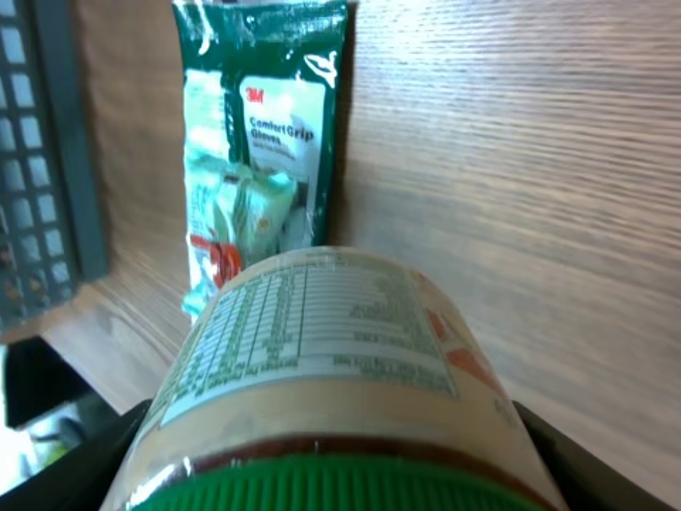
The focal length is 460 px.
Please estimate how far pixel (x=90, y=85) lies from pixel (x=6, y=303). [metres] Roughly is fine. 0.22
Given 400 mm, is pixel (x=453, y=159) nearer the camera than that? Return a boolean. true
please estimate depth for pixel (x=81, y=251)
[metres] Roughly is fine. 0.48
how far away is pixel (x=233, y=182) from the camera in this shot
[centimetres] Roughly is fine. 25
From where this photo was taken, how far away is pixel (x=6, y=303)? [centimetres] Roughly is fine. 43
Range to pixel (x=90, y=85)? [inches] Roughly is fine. 17
